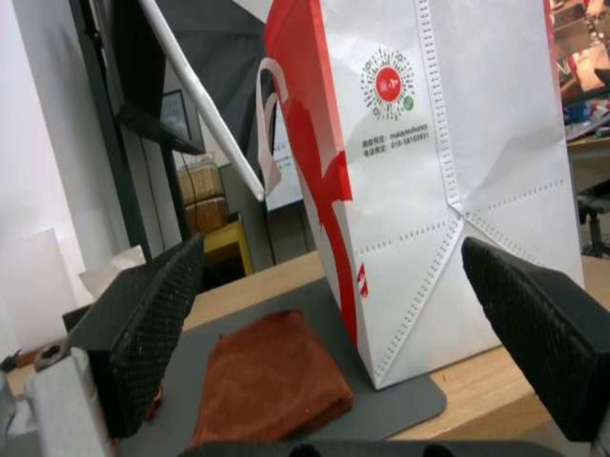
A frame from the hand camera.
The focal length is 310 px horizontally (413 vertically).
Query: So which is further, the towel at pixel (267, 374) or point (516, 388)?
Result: The towel at pixel (267, 374).
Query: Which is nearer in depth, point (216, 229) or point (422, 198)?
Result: Point (422, 198).
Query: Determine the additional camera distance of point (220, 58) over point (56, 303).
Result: 236 mm.
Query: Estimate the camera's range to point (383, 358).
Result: 261 mm.
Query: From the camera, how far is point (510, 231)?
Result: 263 mm.
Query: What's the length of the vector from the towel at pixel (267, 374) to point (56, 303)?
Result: 754 mm.
